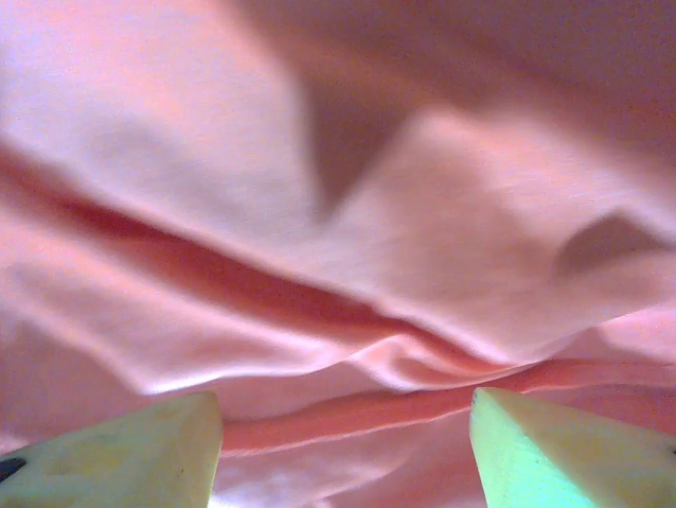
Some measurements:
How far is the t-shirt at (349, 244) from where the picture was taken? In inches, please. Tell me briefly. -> Measured from the camera, the t-shirt at (349, 244) is 5.9 inches away.
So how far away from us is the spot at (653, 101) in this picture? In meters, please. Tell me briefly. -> The range from the camera to the spot at (653, 101) is 0.128 meters.
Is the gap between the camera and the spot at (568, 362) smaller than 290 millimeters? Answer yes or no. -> yes
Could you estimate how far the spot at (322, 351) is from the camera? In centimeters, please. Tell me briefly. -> From the viewpoint of this photo, the spot at (322, 351) is 15.4 centimeters away.
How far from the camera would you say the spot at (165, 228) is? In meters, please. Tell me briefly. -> The spot at (165, 228) appears at a camera distance of 0.158 meters.
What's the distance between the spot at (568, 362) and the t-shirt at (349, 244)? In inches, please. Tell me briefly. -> The 3D distance between the spot at (568, 362) and the t-shirt at (349, 244) comes to 3.5 inches.
